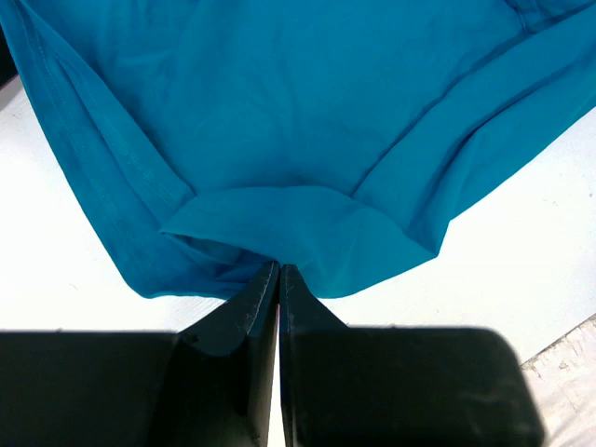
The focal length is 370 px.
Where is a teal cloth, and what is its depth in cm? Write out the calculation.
Location: (228, 135)
Endpoints: (52, 148), (543, 148)
Span in the image = 543 - 52 = 491 px
True span: about 37.2 cm
Depth = focal length * true span / span in the image = 370 * 37.2 / 491 = 28.0 cm
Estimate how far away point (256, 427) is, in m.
0.07
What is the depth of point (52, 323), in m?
0.28
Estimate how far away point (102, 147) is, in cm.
25.2
